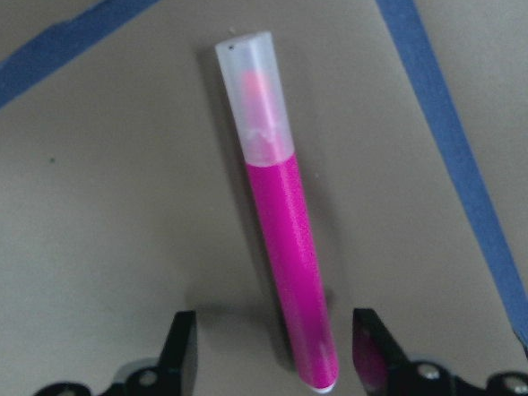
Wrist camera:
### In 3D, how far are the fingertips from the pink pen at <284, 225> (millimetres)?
53 millimetres

